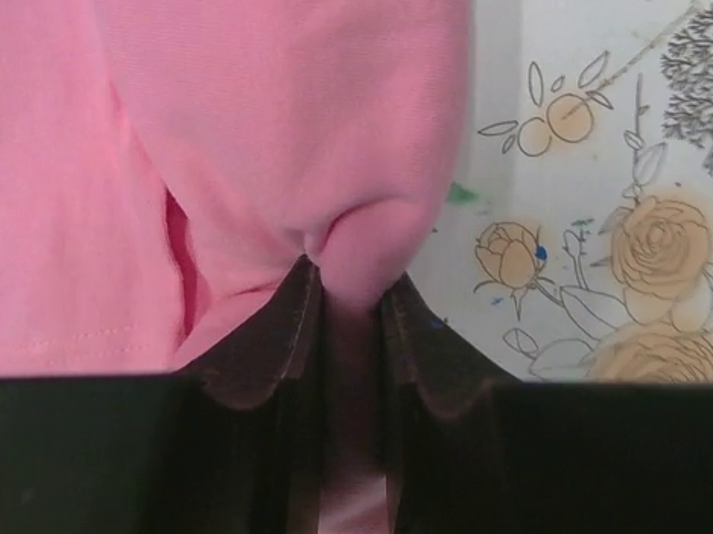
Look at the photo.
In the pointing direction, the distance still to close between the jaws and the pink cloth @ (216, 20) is 2.6 cm.
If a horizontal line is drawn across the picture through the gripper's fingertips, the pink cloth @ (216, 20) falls above it.
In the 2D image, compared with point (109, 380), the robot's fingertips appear higher.
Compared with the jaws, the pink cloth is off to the left.
